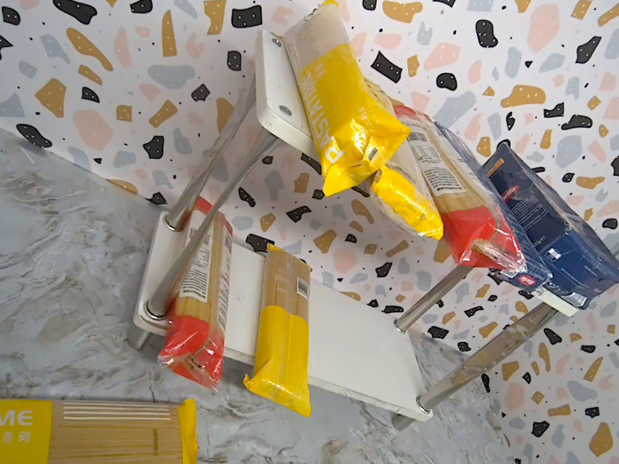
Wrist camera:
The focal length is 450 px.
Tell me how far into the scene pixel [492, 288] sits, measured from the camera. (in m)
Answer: Its depth is about 0.999 m.
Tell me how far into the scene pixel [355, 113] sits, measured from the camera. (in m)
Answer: Its depth is about 0.357 m.
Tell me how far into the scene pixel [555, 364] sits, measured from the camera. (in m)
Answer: Its depth is about 0.985 m.
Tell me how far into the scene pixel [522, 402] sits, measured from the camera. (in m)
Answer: Its depth is about 1.010 m.
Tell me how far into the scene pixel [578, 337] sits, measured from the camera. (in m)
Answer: Its depth is about 0.969 m.
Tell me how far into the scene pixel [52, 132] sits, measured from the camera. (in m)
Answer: Its depth is about 0.714 m.
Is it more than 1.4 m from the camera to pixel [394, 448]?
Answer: no
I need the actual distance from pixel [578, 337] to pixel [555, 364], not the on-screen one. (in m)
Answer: Straight line: 0.076 m.
